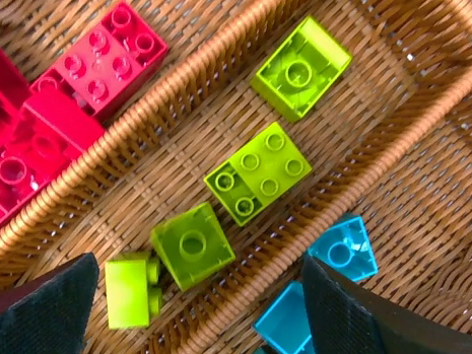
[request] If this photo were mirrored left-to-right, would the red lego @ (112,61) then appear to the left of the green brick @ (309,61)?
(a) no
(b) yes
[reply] (a)
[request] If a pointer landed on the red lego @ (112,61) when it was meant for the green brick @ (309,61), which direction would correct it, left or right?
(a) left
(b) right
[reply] (b)
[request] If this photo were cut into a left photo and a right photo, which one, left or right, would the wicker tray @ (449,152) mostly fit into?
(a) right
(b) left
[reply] (a)
